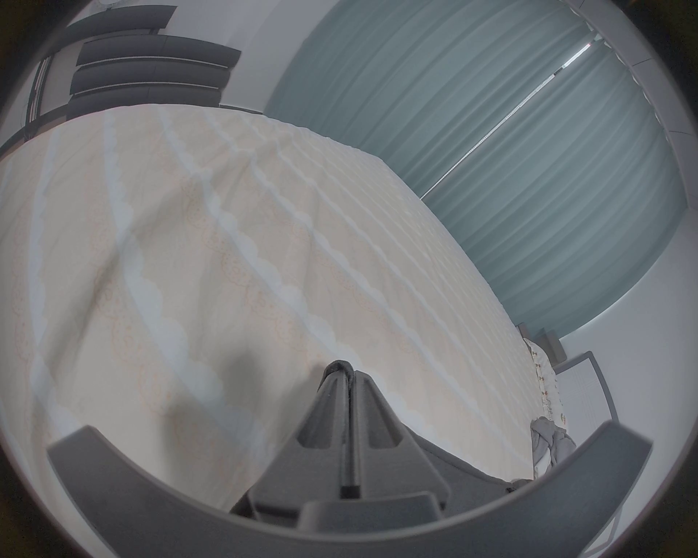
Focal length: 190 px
the spot at [501, 243] distance from lens: 103.2 centimetres
the spot at [365, 178] z distance from camera: 45.2 centimetres
point-to-point distance the spot at [461, 148]–the spot at [365, 178]: 96.4 centimetres
